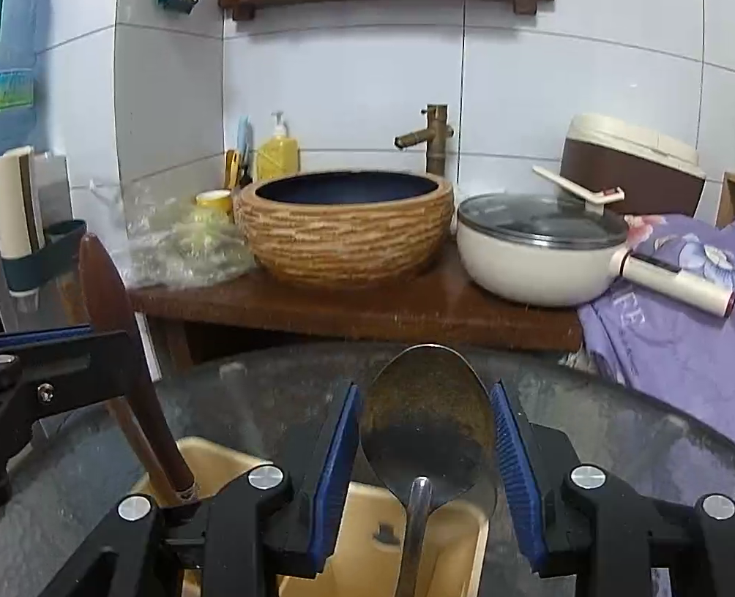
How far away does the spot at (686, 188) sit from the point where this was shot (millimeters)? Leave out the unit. 677
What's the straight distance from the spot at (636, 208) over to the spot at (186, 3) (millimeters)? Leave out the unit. 964
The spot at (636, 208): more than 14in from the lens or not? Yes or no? yes
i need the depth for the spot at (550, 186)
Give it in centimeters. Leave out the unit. 95.2
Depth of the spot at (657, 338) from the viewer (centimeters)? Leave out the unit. 54.3
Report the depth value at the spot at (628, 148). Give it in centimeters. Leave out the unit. 67.4
